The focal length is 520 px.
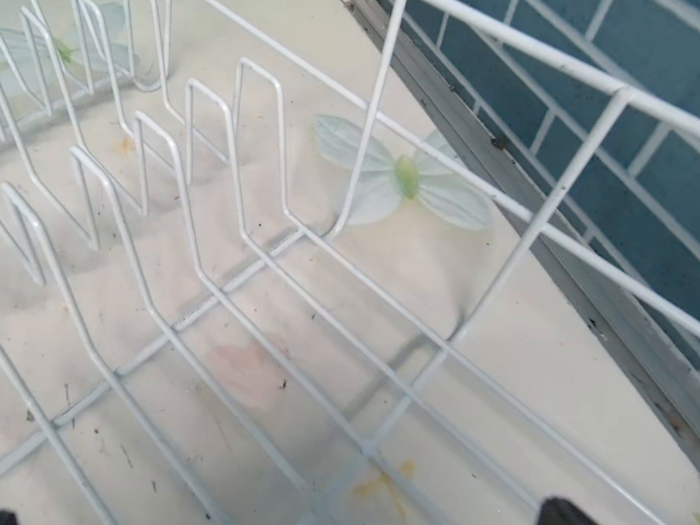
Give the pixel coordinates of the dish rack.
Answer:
(516, 36)

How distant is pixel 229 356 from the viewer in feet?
0.730

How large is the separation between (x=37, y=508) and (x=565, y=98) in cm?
34.5

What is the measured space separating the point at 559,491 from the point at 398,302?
0.089 metres

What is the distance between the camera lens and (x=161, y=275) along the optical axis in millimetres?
239

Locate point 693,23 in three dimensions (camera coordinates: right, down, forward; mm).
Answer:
(155, -105, 265)

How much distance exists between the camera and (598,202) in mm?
345

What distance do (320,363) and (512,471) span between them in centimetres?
8.2

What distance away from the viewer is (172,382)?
0.212 metres

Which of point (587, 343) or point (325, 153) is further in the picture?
point (325, 153)

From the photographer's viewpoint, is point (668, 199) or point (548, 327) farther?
point (668, 199)

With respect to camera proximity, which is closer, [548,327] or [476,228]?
[548,327]

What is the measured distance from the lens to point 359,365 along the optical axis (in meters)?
0.231

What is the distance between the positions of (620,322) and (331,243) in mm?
142

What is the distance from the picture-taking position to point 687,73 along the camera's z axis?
10.82 inches

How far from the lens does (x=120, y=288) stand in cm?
23.0

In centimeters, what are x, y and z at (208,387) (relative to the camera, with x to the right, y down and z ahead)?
(-5.9, 4.8, 21.4)

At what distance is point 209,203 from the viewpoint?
26.7cm
